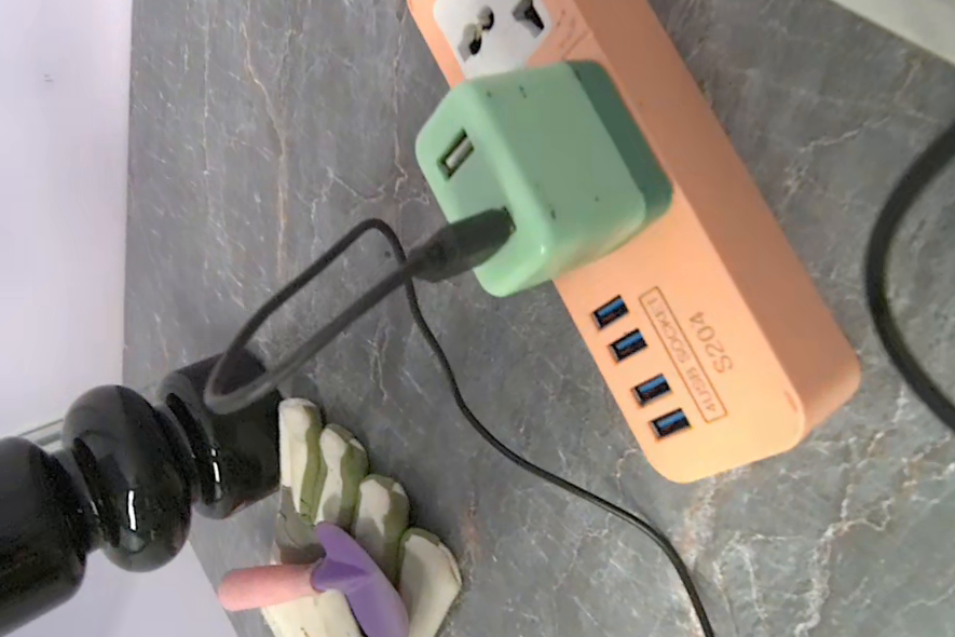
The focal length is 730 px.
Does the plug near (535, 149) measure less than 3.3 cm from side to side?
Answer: No
